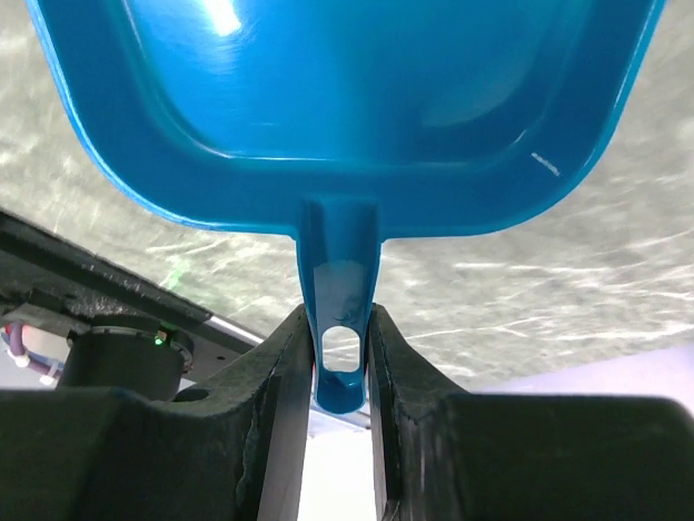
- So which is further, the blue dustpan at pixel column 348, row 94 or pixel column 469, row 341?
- pixel column 469, row 341
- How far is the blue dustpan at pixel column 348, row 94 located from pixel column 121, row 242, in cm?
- 14.4 cm
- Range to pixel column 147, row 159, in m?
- 0.108 m
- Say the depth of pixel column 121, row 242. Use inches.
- 8.0 in
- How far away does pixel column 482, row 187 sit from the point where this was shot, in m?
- 0.113 m
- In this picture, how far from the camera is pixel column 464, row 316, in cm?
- 26.6 cm
